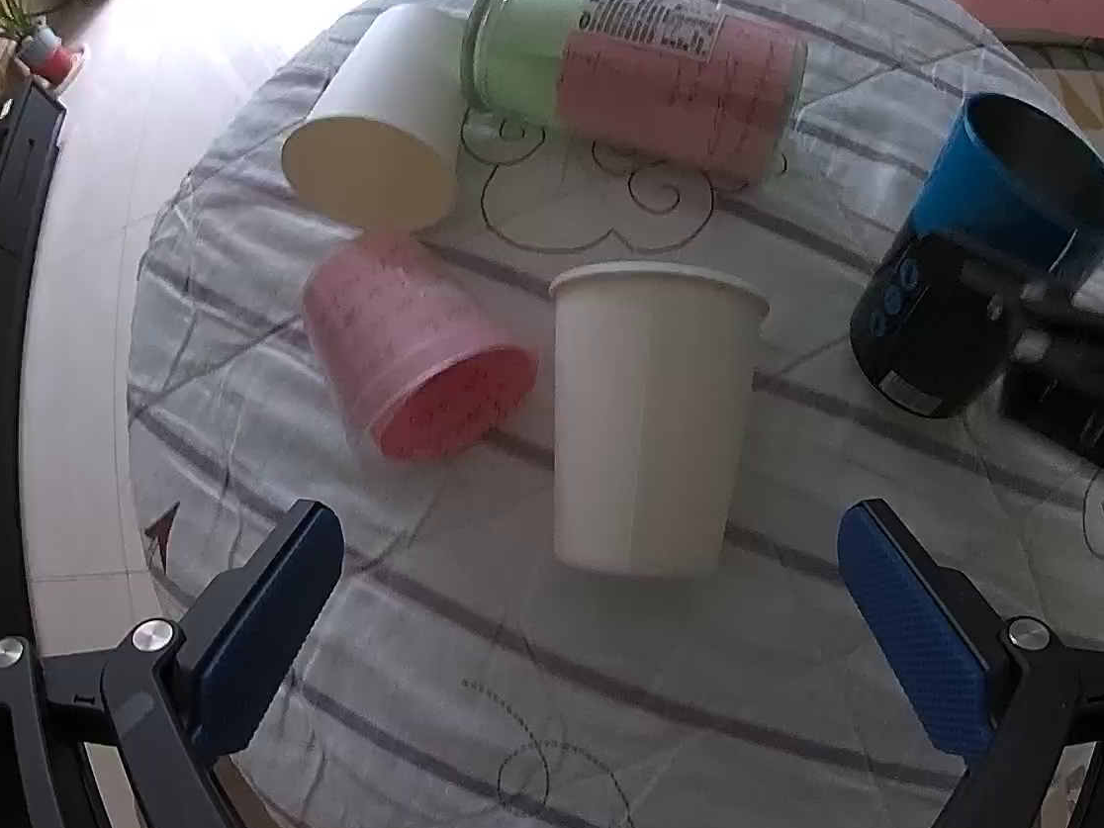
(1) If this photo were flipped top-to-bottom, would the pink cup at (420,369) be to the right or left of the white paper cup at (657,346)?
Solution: Left
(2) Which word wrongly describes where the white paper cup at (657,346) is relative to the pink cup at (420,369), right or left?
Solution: Left
